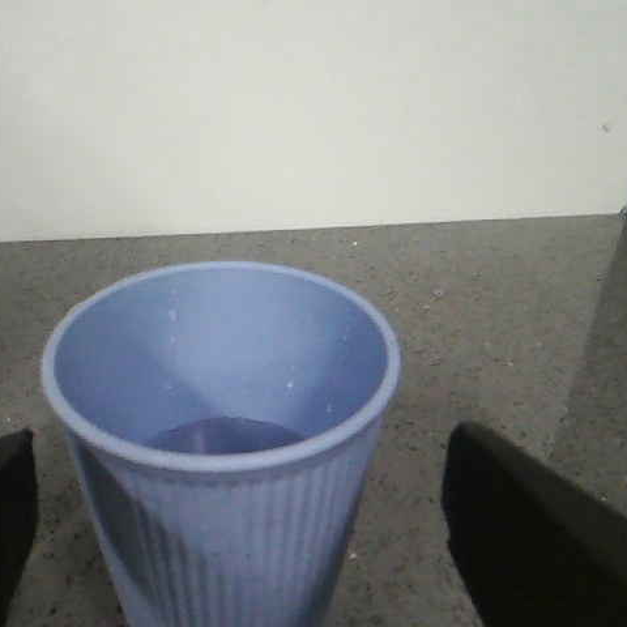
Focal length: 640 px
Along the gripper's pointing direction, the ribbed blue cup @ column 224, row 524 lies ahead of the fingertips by 0.007 metres.
